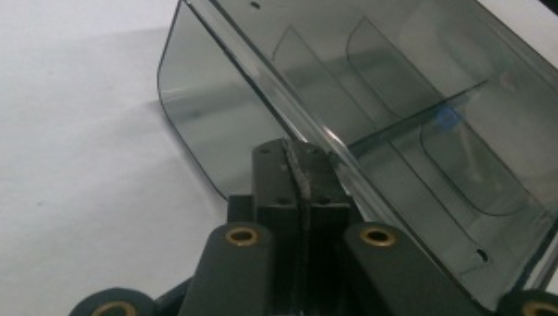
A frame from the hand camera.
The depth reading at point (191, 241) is 12 cm.
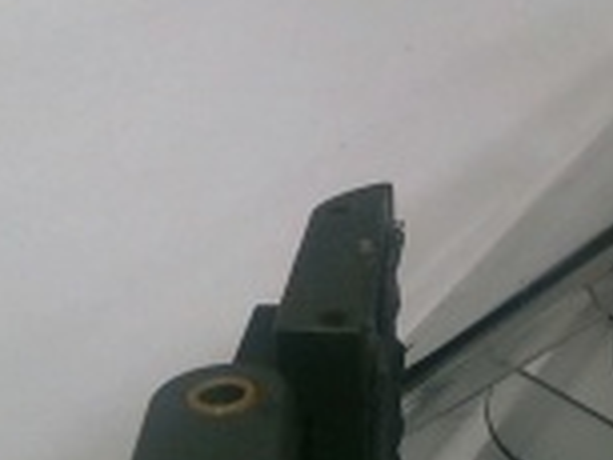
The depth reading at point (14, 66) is 28 cm.
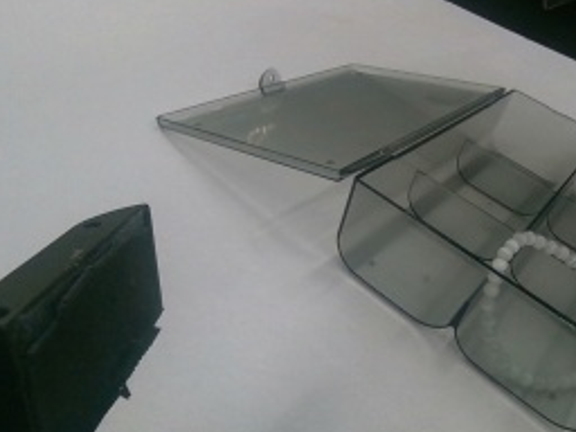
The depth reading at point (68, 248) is 7 cm.
